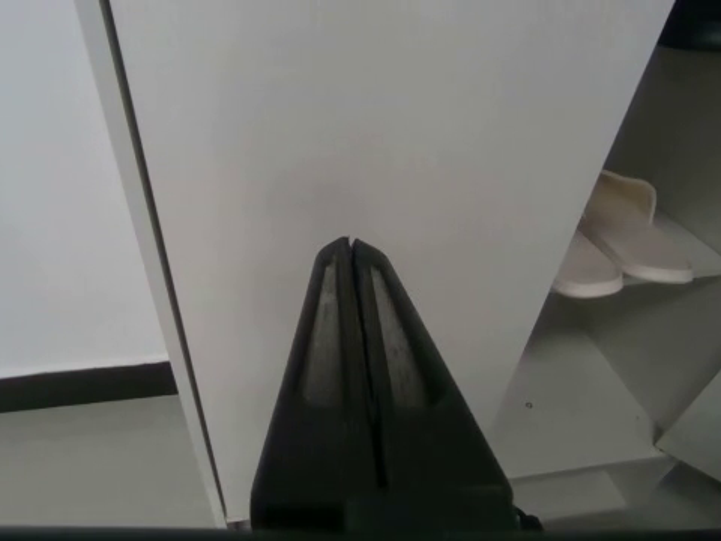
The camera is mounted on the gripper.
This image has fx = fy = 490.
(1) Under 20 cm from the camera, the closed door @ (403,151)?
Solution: No
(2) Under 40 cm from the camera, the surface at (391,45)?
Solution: Yes
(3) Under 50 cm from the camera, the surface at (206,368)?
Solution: Yes
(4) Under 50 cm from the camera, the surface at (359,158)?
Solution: Yes
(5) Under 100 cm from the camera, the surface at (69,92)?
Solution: Yes
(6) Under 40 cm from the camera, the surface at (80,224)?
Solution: No
